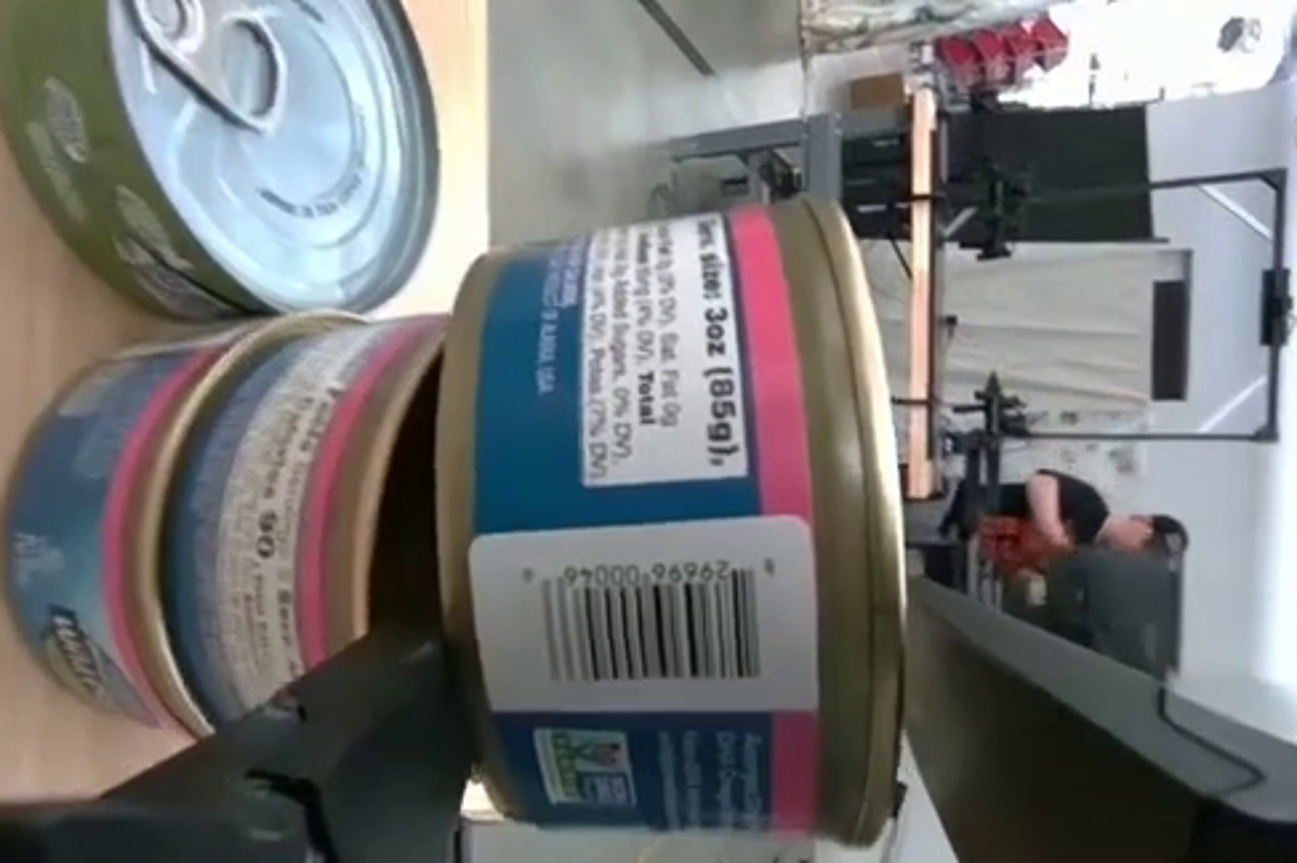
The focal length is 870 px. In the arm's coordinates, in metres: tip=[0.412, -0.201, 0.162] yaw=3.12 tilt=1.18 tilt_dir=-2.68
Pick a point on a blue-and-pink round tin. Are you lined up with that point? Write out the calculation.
Blue-and-pink round tin: at (667, 520)
Going straight down, the gripper lands at: (72, 597)
Gap right in the picture ≈ -0.020 m (measured in the arm's xy plane; from this camera angle, the point appears right of the landing spot)
Gap up in the picture ≈ 0.013 m
Picture right, in the arm's axes = (cos(yaw), sin(yaw)) = (cos(3.12), sin(3.12)) = (-1.000, 0.022)
Picture up, in the arm's axes = (-sin(yaw), cos(yaw)) = (-0.022, -1.000)
Move = gap right × picture right + gap up × picture up = -0.020 × (-1.000, 0.022) + 0.013 × (-0.022, -1.000) = (0.020, -0.013) m
New position = tip + move = (0.412, -0.201) + (0.020, -0.013) = (0.432, -0.214) m
Length of the move = √(0.020² + (-0.013)²) = 0.024 m
Lined up (within 0.02 m)? 0.024 ≥ 0.02, so no
